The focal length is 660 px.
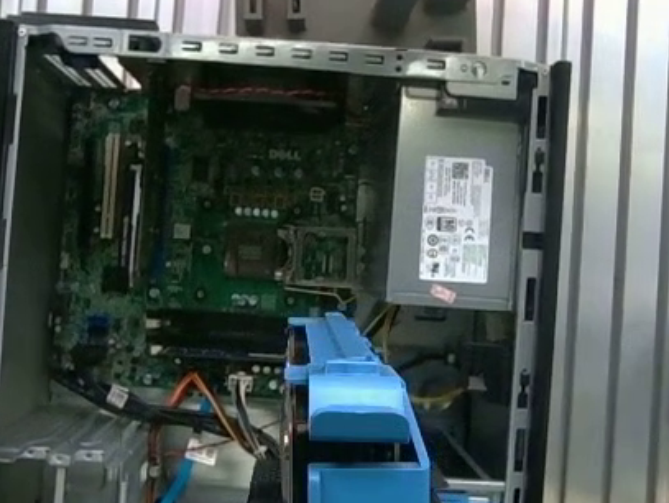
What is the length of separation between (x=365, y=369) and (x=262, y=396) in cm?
41.6

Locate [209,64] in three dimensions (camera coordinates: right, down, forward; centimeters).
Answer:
(-7.6, -11.3, 39.0)

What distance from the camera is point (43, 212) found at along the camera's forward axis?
47.4cm

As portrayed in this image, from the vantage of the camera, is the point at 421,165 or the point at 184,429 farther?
the point at 184,429

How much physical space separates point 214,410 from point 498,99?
0.300 m

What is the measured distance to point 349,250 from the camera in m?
0.523

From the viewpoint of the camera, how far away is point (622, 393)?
1.915 ft

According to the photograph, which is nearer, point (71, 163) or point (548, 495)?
point (71, 163)

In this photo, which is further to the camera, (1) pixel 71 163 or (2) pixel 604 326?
(2) pixel 604 326

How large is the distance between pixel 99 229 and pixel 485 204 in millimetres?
307

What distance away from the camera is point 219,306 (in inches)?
21.19

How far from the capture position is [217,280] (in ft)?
1.768

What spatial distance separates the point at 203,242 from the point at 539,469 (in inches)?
11.95

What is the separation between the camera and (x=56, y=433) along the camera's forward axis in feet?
1.459

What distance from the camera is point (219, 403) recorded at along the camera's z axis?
1.617ft

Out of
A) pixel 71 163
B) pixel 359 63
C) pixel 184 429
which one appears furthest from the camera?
pixel 71 163

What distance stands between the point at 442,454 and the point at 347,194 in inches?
8.50

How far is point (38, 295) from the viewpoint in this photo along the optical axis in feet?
1.570

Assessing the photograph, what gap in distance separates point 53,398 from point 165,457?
111 millimetres

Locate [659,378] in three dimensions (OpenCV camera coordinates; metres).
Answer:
(0.285, 0.111, 0.587)

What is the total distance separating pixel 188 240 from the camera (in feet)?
1.761

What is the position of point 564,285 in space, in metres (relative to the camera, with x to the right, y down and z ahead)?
(0.200, 0.029, 0.580)

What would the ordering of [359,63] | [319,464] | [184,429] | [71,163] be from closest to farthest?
1. [319,464]
2. [359,63]
3. [184,429]
4. [71,163]
